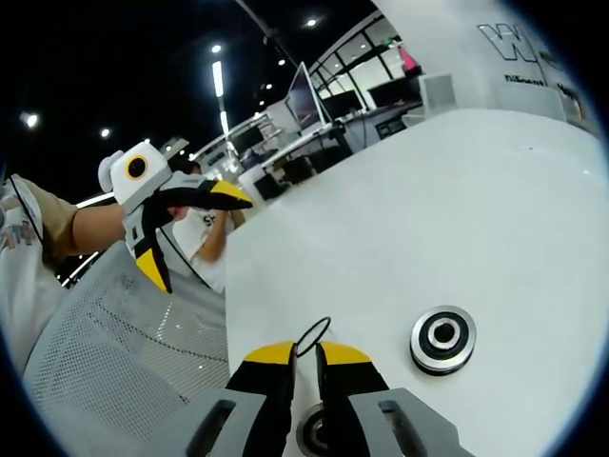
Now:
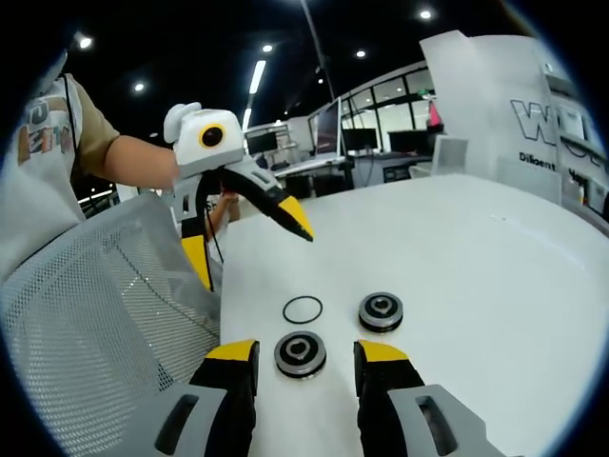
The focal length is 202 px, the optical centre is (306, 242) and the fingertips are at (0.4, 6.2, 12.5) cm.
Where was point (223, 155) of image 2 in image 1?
[153, 180]
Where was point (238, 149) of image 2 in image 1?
[162, 168]
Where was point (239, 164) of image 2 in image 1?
[170, 180]
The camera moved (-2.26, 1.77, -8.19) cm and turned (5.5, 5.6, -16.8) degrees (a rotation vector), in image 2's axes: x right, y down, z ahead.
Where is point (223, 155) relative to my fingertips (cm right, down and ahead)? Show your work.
Same point in image 1: (153, 180)
Lens distortion: too large to triangulate
Estimated depth ≈ 19.2 cm
Right of the camera ≈ -9.1 cm
Down from the camera ≈ -9.4 cm
Offset = (right, down, depth) - fingertips = (-9.1, -9.4, 19.2) - (0.4, 6.2, 12.5) = (-9.5, -15.6, 6.7) cm
Between the fingers? no
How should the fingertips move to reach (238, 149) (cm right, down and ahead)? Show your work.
Same point in image 1: (162, 168)
Lens distortion: too large to triangulate
Estimated depth ≈ 19.7 cm
Right of the camera ≈ -7.6 cm
Down from the camera ≈ -10.3 cm
Offset = (right, down, depth) - fingertips = (-7.6, -10.3, 19.7) - (0.4, 6.2, 12.5) = (-8.0, -16.5, 7.2) cm
Between the fingers? no
